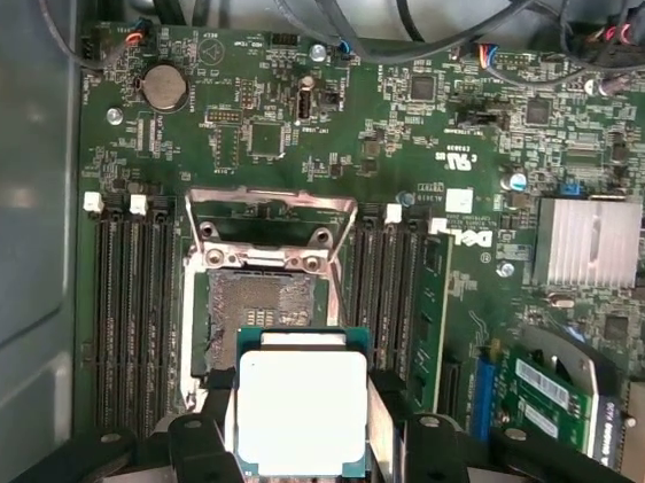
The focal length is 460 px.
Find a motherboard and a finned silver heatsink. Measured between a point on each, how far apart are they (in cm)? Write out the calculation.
Motherboard: pixel (452, 208), depth ≈ 22.5 cm
Finned silver heatsink: pixel (588, 247), depth ≈ 21.6 cm
Offset in the image plane ≈ 6.5 cm
Depth offset = 22.5 − 21.6 = 0.9 cm
Total distance = √(offset in the image plane² + depth offset²) = √(6.5² + 0.9²) = 6.6 cm
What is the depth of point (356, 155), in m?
0.222
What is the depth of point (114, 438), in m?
0.101
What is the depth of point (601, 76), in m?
0.223
